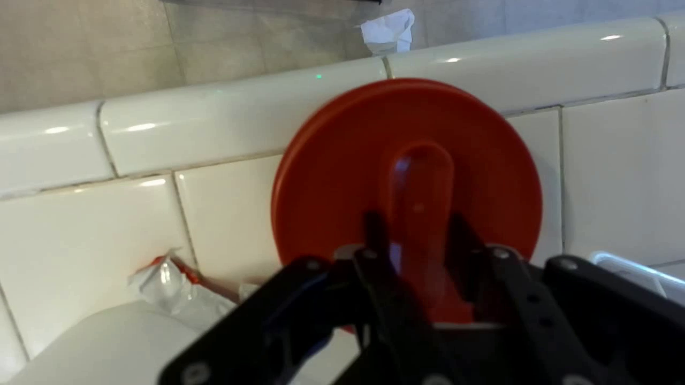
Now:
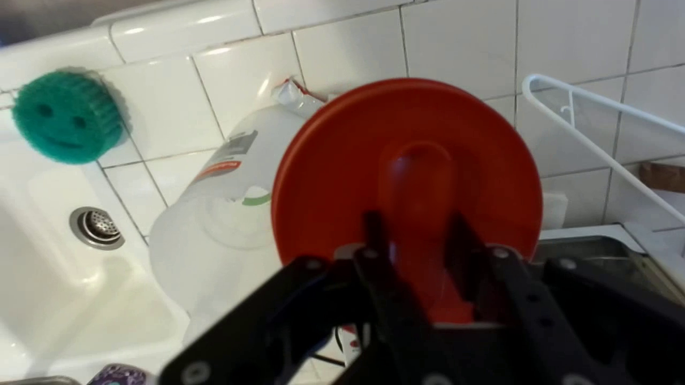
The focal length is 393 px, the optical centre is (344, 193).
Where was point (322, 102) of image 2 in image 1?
[225, 300]
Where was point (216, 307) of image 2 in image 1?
out of view
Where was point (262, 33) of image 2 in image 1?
[116, 174]
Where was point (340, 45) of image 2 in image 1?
[261, 198]
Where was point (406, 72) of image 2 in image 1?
hidden
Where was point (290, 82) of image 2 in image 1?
[166, 262]
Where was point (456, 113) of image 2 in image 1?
moved
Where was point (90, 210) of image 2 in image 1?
out of view
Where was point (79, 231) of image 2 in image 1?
out of view
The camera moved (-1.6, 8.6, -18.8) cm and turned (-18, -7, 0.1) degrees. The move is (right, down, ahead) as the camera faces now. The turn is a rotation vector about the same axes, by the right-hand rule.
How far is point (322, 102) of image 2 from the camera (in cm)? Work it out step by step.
Match in image 1: (225, 300)
Lens distortion: small
Corrected for the turn = (225, 300) rotated by (18, 7, -0.1) degrees = (279, 173)
Disparity in y = 173 - 102 = 71 px
Pixels from centre = 173 - 193 = -20 px
Depth = (focal length * move down - pixels from centre * move ahead) / disparity = (393 * 8.6 - (-20) * (-18.8)) / 71 = (3379.8 - 376) / 71 = 3003.8 / 71 = 42.3 cm
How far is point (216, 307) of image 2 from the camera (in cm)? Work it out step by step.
Match in image 1: out of view, so can't triangulate
Depth: about 35.0 cm
